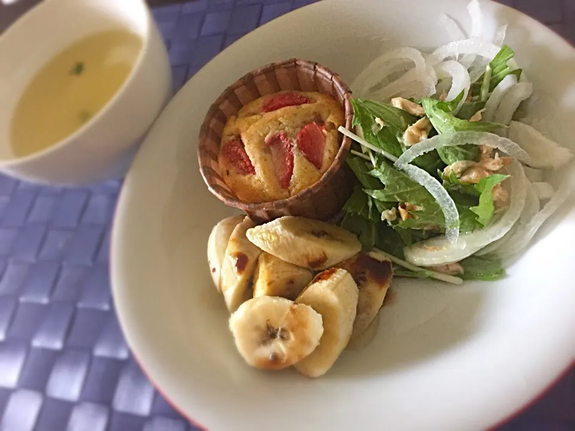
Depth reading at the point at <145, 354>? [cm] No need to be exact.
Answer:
The point at <145, 354> appears at a camera distance of 30 cm.
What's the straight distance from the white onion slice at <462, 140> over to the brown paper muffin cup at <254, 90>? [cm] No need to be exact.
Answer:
The white onion slice at <462, 140> and the brown paper muffin cup at <254, 90> are 10 cm apart.
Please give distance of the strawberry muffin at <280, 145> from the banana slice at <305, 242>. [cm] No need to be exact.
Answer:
Measured point to point, the strawberry muffin at <280, 145> and the banana slice at <305, 242> are 5 cm apart.
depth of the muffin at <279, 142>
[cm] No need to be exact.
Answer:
The muffin at <279, 142> has a depth from the camera of 34 cm.
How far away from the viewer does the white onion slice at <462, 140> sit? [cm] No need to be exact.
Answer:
The white onion slice at <462, 140> has a depth from the camera of 30 cm.
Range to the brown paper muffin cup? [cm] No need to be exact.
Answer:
From the viewpoint of this photo, the brown paper muffin cup is 35 cm away.
